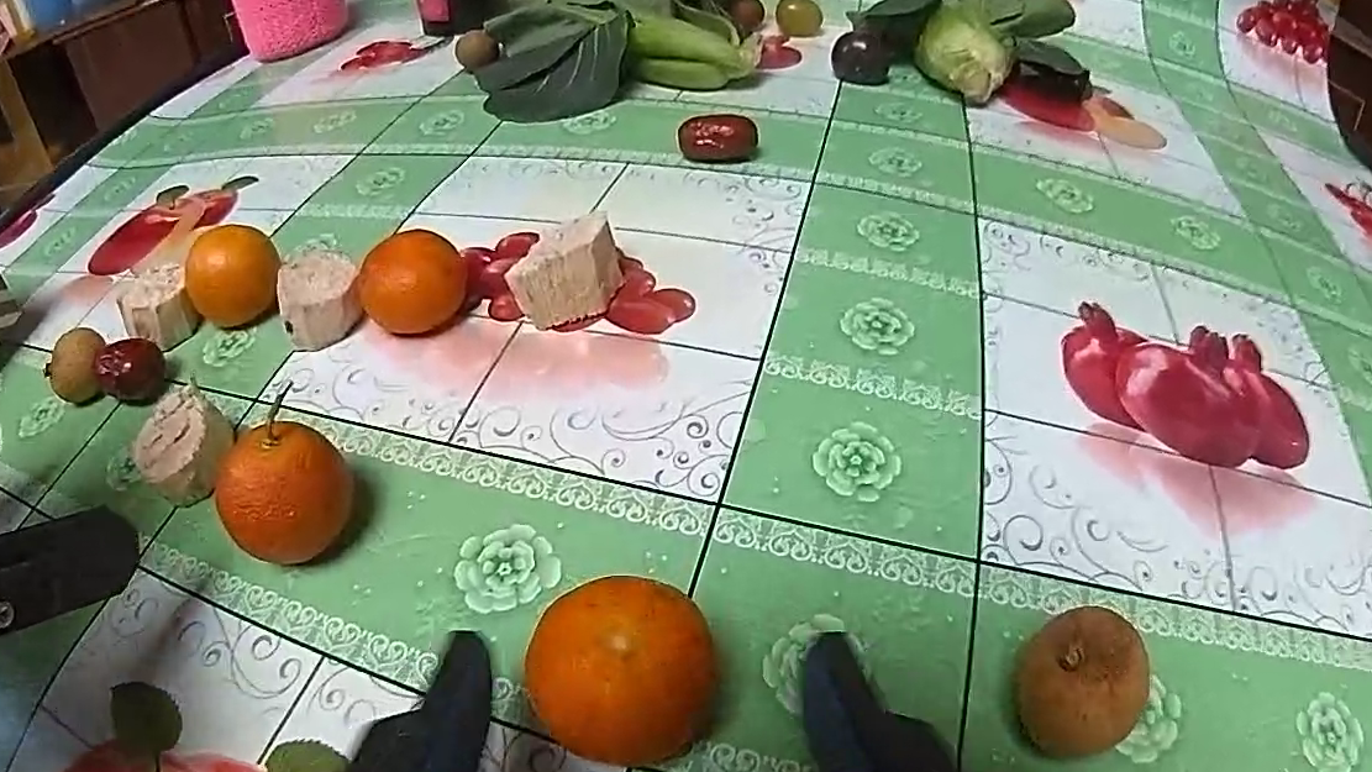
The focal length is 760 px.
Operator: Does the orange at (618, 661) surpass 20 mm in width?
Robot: Yep
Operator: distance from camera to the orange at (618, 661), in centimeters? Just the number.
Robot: 11.6
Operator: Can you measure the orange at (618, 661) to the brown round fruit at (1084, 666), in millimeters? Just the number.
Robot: 79
